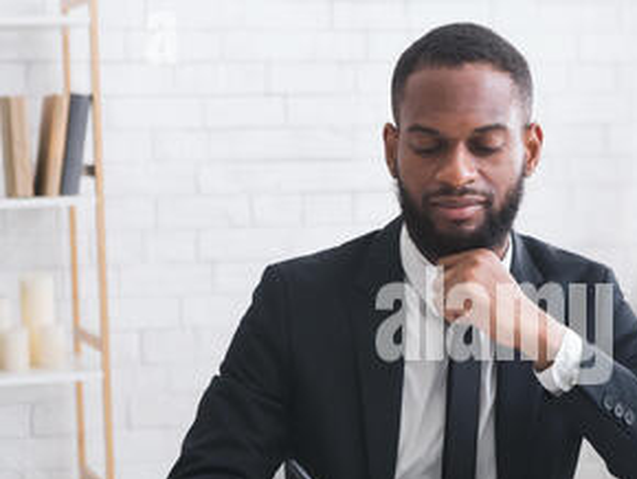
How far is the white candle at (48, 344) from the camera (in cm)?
339.1
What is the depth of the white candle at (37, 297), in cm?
336.5
